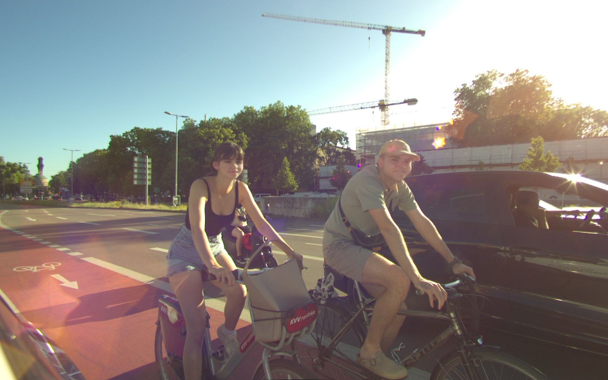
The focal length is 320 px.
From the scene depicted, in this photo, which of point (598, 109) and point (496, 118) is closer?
point (496, 118)

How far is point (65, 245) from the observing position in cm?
953

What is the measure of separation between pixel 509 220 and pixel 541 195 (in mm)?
1018

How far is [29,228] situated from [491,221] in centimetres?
1904

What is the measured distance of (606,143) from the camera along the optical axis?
119 ft

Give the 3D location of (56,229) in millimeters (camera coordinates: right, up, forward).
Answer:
(-10945, -1777, 14221)

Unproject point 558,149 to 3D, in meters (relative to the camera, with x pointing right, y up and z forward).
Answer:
(31.96, 4.77, 38.99)

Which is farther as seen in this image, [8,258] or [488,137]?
[488,137]

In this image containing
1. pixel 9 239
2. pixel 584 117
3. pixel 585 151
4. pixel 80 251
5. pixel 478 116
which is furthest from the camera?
pixel 584 117

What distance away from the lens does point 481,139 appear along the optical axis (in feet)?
167

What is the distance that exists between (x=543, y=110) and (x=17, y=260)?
60.3 meters

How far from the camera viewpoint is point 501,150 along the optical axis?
4278 centimetres

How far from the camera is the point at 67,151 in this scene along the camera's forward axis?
48391 millimetres

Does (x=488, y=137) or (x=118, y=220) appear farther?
(x=488, y=137)

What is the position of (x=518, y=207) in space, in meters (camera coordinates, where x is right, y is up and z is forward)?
(1.88, -0.15, 2.71)

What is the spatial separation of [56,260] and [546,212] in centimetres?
920

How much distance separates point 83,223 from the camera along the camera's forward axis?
17468 mm

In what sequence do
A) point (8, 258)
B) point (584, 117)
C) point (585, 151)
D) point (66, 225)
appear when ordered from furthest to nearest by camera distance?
point (584, 117) > point (585, 151) > point (66, 225) > point (8, 258)

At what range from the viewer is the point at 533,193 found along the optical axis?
11.0ft

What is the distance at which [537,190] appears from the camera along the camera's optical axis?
3365 mm

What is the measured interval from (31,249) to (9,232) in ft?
21.2

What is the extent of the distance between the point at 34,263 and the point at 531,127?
5866cm

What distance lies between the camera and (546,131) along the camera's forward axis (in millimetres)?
45474
